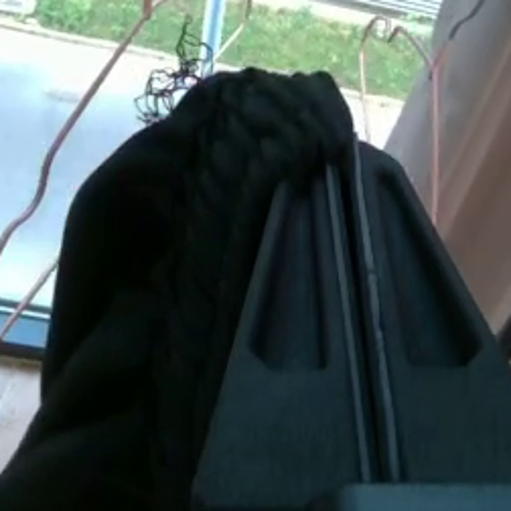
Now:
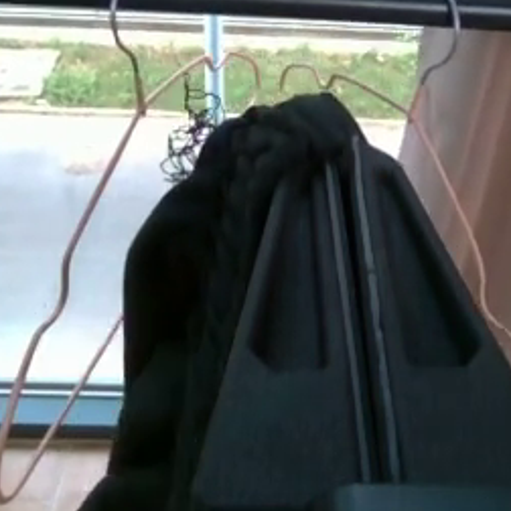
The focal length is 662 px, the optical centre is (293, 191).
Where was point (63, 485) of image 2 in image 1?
[6, 401]
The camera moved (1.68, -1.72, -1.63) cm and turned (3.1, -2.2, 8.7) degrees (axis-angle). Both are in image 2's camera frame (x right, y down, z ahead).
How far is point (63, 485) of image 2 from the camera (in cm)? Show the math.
Same point in image 1: (6, 401)
Lens distortion: small
With the camera's turn undone = (6, 401) rotated by (-3.1, 2.2, -8.7) degrees = (68, 477)
Disparity in y = 477 - 485 = -8 px, too small to triangulate
Depth by eye ≈ 130.0 cm
